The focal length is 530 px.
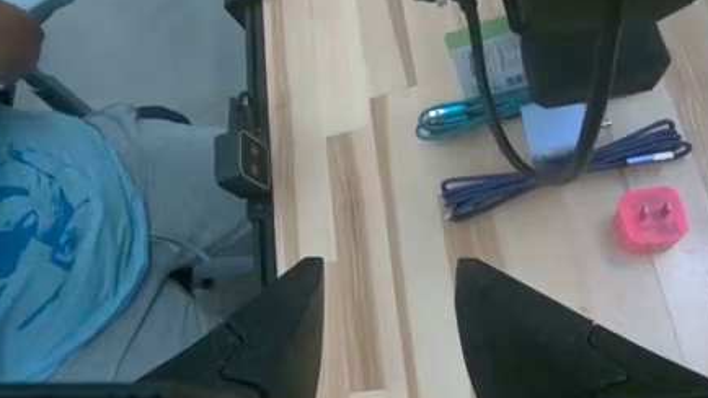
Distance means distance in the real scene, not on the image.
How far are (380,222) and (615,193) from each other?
173 millimetres

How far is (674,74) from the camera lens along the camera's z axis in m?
0.39

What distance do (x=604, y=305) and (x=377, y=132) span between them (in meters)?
0.22

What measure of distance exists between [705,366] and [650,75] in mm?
196

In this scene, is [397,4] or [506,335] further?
[397,4]

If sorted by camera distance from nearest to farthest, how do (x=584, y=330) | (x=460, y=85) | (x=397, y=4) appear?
(x=584, y=330), (x=460, y=85), (x=397, y=4)

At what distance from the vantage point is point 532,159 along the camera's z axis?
0.39 m

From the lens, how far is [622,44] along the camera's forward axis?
23.9cm

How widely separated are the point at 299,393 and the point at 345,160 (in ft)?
1.26

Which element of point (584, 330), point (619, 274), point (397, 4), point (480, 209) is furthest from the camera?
point (397, 4)

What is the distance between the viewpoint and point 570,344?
7.0cm

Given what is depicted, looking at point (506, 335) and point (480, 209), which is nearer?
point (506, 335)

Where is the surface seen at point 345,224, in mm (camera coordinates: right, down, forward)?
(-8, 21, 437)

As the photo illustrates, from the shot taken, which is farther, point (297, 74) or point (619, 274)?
point (297, 74)

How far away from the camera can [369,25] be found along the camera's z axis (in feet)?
1.60

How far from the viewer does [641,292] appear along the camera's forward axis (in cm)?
35.2

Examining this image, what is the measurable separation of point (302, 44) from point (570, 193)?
281 mm

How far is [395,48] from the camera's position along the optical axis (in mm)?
472

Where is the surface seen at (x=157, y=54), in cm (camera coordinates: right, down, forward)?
(-65.4, -48.0, 172.1)

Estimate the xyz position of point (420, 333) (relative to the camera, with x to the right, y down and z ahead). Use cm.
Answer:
(4.8, 9.9, 39.2)

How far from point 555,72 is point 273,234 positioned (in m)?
0.28

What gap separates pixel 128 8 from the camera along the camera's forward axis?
1850 millimetres

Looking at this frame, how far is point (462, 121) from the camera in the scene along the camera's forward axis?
0.41 metres
